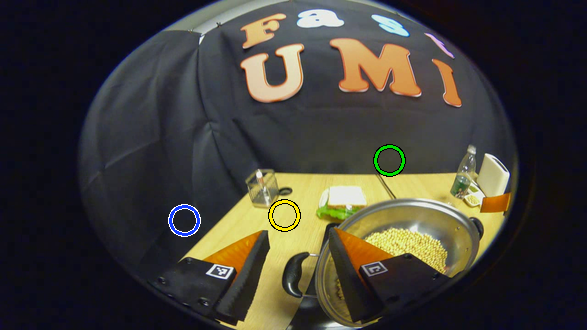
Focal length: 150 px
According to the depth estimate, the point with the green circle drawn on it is 51.1 cm from the camera.
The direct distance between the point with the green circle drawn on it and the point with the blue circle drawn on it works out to 97.4 cm.
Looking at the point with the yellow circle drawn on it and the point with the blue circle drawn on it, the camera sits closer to the point with the yellow circle drawn on it.
